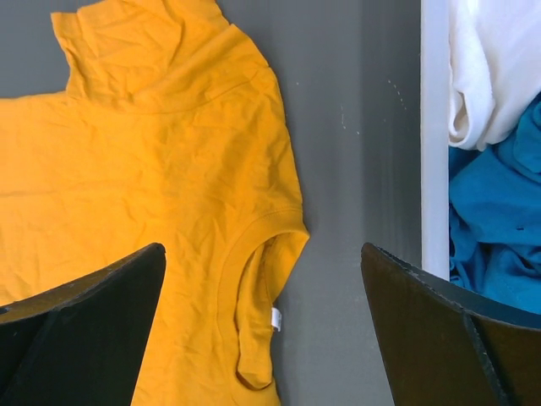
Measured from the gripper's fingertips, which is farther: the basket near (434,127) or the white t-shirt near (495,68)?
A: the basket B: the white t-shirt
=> B
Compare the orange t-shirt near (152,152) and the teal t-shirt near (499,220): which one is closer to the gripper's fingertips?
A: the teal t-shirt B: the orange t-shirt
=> A
